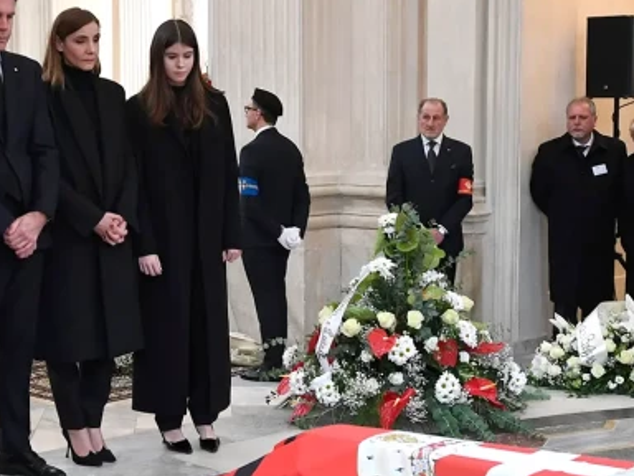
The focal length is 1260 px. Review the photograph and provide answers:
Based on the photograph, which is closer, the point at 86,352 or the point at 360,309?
the point at 86,352

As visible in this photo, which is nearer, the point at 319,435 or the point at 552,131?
the point at 319,435

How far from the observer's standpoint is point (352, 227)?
29.0 feet

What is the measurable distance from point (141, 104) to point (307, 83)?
335cm

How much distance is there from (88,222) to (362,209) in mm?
3875

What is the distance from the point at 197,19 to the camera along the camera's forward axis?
1920 centimetres

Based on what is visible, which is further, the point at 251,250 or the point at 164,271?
the point at 251,250

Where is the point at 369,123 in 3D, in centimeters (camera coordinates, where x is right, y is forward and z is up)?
(36, 877, 80)

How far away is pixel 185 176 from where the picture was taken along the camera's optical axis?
17.9 feet

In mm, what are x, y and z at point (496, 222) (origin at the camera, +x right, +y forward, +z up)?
(1214, 8563, 107)

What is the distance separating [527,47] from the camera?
334 inches

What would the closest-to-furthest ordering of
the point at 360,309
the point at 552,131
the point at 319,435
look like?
the point at 319,435
the point at 360,309
the point at 552,131

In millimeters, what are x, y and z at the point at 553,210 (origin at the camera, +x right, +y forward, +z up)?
(1564, 8354, 181)

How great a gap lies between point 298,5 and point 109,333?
3976 millimetres

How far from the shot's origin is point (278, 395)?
21.5 feet

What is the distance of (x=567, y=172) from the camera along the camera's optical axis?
8294 millimetres

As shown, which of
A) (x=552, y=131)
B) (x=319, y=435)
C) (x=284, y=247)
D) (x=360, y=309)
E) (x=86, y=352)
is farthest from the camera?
(x=552, y=131)

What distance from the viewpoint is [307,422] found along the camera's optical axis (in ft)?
20.7

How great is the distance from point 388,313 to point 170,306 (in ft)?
3.88

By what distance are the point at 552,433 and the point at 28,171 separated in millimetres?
2878

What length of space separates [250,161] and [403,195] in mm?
1086

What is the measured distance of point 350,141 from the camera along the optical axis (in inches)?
349

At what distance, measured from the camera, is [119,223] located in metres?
5.18
